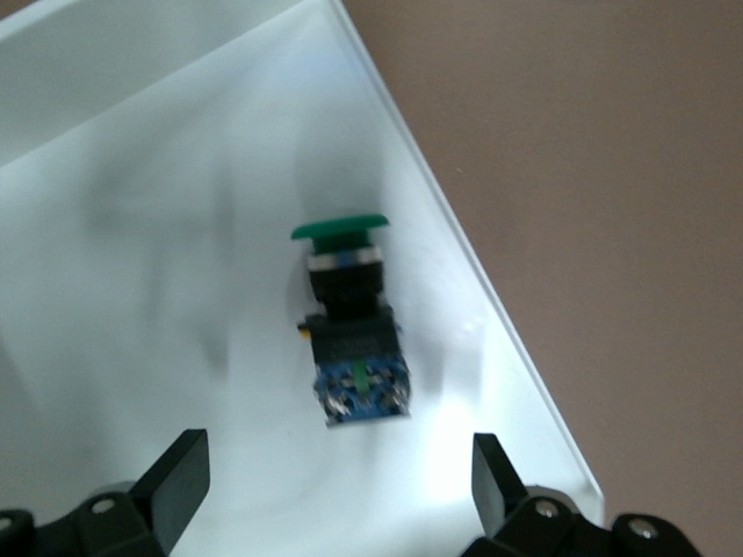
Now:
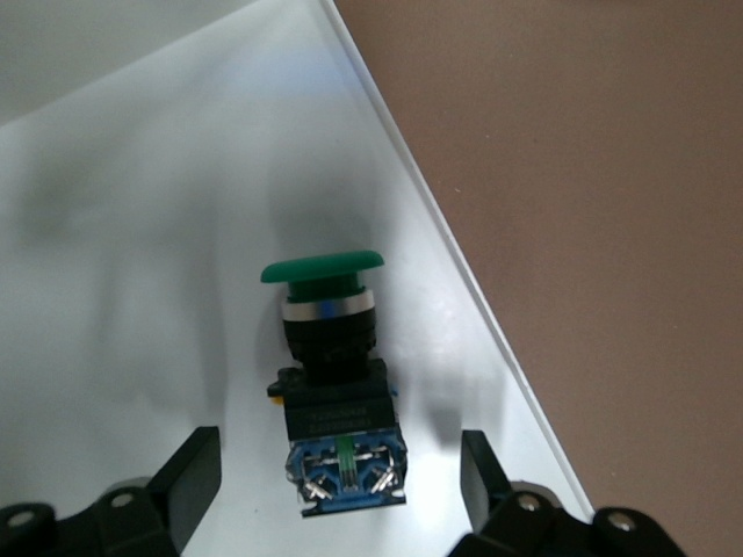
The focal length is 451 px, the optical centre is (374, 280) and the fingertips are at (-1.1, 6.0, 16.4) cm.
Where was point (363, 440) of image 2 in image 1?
[374, 364]
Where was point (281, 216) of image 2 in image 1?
[305, 189]
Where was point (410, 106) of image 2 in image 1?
[415, 96]
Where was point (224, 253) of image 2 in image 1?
[259, 222]
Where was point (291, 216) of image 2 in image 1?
[314, 189]
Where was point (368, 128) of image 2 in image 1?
[374, 115]
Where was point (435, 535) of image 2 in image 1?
[436, 455]
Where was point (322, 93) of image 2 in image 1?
[336, 87]
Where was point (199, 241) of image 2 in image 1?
[238, 213]
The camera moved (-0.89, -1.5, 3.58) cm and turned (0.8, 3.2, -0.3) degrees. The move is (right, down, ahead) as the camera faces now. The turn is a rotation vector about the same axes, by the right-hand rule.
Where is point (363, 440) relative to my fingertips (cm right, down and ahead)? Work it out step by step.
Same point in image 1: (374, 364)
Lens distortion: small
With the camera's turn undone = (374, 364) rotated by (-0.8, -3.2, 0.3) degrees = (348, 371)
Disparity in y = 371 - 440 = -69 px
Pixels from centre = 371 - 280 = 91 px
Depth = (focal length * move down - pixels from centre * move ahead) / disparity = (451 * (-1.5) - 91 * 3.58) / (-69) = (-676.5 - 325.78) / (-69) = -1002.28 / (-69) = 14.5 cm
Right of the camera = (x - centre x) * depth / focal length = (363 - 374) * 14.5 / 451 = -0.4 cm
Down from the camera = (y - centre y) * depth / focal length = (440 - 280) * 14.5 / 451 = 5.1 cm
From the fingertips = (right, down, depth) - fingertips = (-0.4, 5.1, 14.5) - (-1.1, 6.0, 16.4) = (0.7, -0.9, -1.9) cm
Would closing now pinch that exact spot? yes
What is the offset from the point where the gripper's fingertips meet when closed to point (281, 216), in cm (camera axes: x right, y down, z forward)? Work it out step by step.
Same point in image 1: (305, 189)
Lens distortion: small
With the camera's turn undone = (305, 189) rotated by (-0.8, -3.2, 0.3) degrees = (280, 194)
Disparity in y = 194 - 216 = -22 px
Pixels from centre = 194 - 280 = -86 px
Depth = (focal length * move down - pixels from centre * move ahead) / disparity = (451 * (-1.5) - (-86) * 3.58) / (-22) = (-676.5 - (-307.88)) / (-22) = -368.62 / (-22) = 16.8 cm
Right of the camera = (x - centre x) * depth / focal length = (281 - 374) * 16.8 / 451 = -3.5 cm
Down from the camera = (y - centre y) * depth / focal length = (216 - 280) * 16.8 / 451 = -2.4 cm
From the fingertips = (right, down, depth) - fingertips = (-3.5, -2.4, 16.8) - (-1.1, 6.0, 16.4) = (-2.4, -8.4, 0.4) cm
Would closing now pinch that exact spot? no
